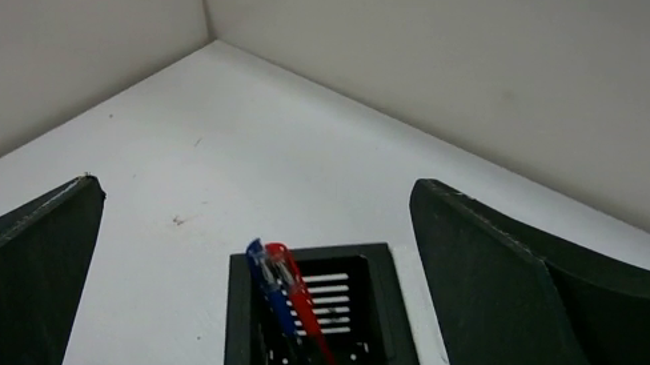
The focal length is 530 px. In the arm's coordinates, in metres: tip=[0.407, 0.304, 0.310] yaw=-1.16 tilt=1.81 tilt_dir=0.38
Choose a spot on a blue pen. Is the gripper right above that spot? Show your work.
Blue pen: pixel (269, 291)
Where the gripper would land: below the image
Offset right in the image ≈ -0.014 m
Offset up in the image ≈ 0.100 m
Image right, in the arm's axes = (cos(yaw), sin(yaw)) = (cos(-1.16), sin(-1.16)) = (0.399, -0.917)
Image up, in the arm's axes = (-sin(yaw), cos(yaw)) = (0.917, 0.399)
Move = offset right × image right + offset up × image up = -0.014 × (0.399, -0.917) + 0.100 × (0.917, 0.399) = (0.086, 0.053) m
Goal = tip + move = (0.407, 0.304) + (0.086, 0.053) = (0.493, 0.357) m
Length of the move = √(0.086² + 0.053²) = 0.101 m
Lined up (within 0.02 m)? 0.101 ≥ 0.02, so no
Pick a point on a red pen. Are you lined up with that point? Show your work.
Red pen: pixel (300, 308)
Where the gripper would land: below the image
Offset right in the image ≈ 0.004 m
Offset up in the image ≈ 0.094 m
Image right, in the arm's axes = (cos(yaw), sin(yaw)) = (cos(-1.16), sin(-1.16)) = (0.399, -0.917)
Image up, in the arm's axes = (-sin(yaw), cos(yaw)) = (0.917, 0.399)
Move = offset right × image right + offset up × image up = 0.004 × (0.399, -0.917) + 0.094 × (0.917, 0.399) = (0.088, 0.034) m
Goal = tip + move = (0.407, 0.304) + (0.088, 0.034) = (0.495, 0.338) m
Length of the move = √(0.088² + 0.034²) = 0.094 m
Lined up (within 0.02 m)? 0.094 ≥ 0.02, so no
